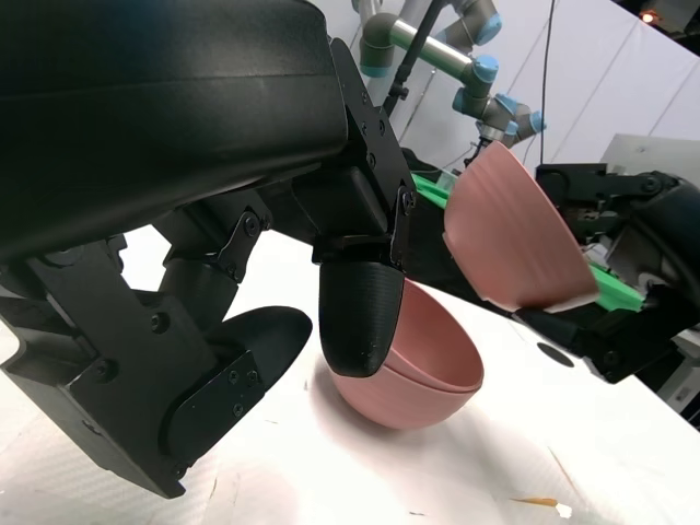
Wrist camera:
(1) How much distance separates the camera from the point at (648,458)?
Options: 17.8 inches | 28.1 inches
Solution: 17.8 inches
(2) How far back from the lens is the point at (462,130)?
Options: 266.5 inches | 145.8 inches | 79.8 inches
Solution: 79.8 inches
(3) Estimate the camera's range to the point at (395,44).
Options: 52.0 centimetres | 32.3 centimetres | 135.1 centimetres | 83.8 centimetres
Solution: 135.1 centimetres
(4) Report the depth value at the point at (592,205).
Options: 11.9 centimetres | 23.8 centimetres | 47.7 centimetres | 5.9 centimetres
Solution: 23.8 centimetres
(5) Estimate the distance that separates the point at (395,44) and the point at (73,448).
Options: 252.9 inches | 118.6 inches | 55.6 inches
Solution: 55.6 inches
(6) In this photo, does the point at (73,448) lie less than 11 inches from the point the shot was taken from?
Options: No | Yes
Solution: Yes
